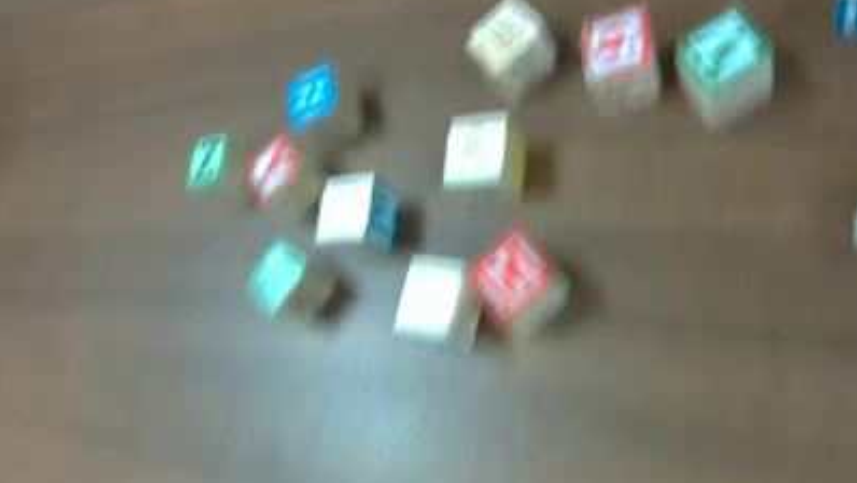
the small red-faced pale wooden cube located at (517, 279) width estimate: 0.037 metres
